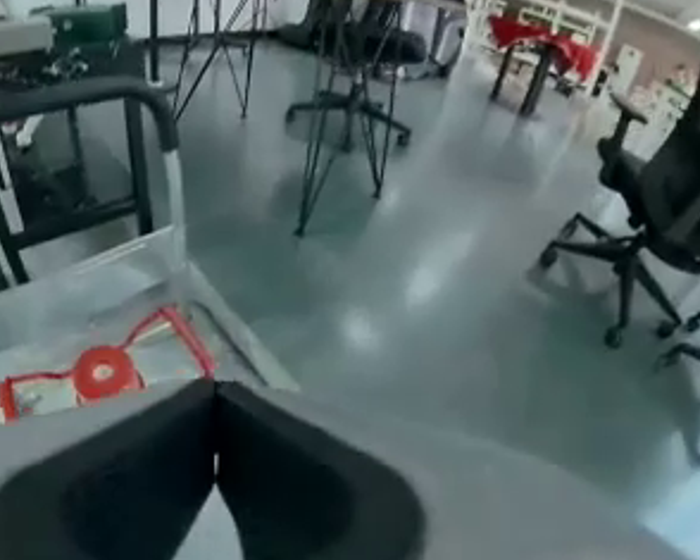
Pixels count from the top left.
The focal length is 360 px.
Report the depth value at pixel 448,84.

10 ft

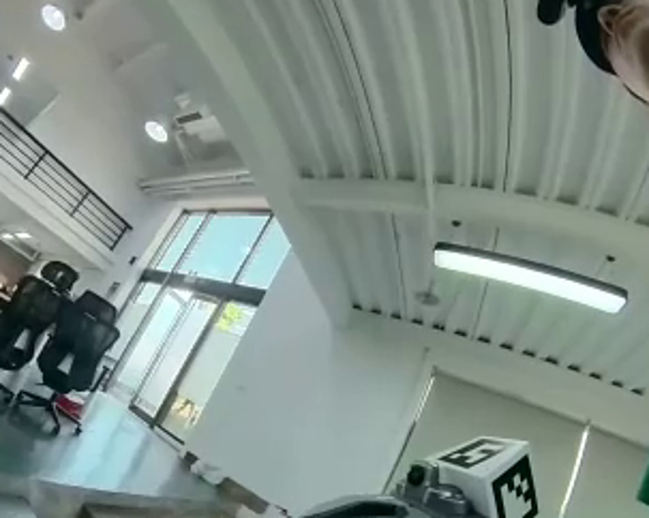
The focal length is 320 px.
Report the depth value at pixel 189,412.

13 ft

